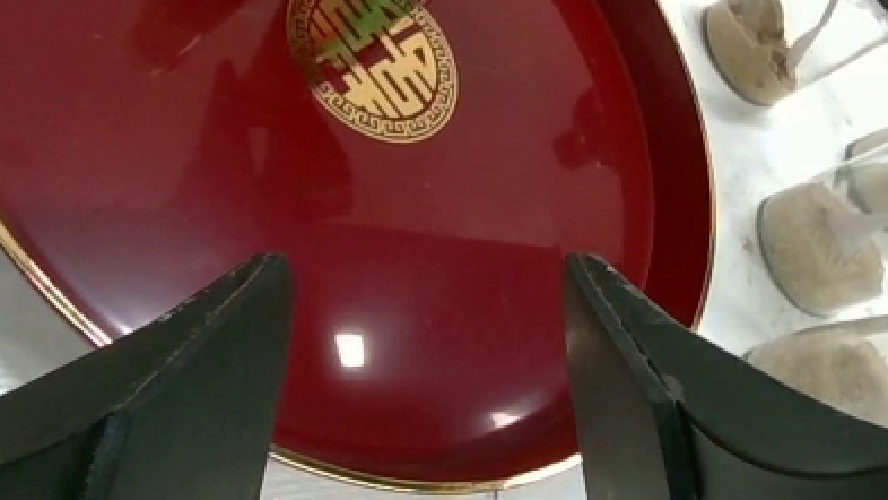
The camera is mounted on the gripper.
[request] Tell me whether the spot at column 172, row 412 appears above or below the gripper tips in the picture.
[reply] Below
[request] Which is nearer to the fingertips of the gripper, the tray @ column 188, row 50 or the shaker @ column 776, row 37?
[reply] The tray
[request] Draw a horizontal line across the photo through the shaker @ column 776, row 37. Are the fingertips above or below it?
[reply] Below
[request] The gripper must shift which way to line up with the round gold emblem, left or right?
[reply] Left
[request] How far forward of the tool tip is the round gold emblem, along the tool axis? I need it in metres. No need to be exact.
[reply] 0.15 metres
